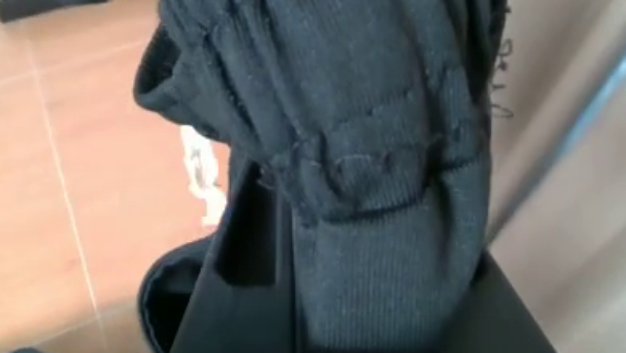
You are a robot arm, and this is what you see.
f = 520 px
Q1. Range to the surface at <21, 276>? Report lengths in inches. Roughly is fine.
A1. About 47 in.

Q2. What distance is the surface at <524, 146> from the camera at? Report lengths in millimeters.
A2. Close to 903 mm.

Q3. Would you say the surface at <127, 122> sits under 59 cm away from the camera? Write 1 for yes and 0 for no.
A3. 0

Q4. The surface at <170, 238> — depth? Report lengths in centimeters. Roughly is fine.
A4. That's 130 cm.

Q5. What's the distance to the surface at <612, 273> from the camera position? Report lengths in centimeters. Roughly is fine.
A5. Estimated at 85 cm.

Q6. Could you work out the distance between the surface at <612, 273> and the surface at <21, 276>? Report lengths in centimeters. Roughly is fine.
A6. Close to 122 cm.

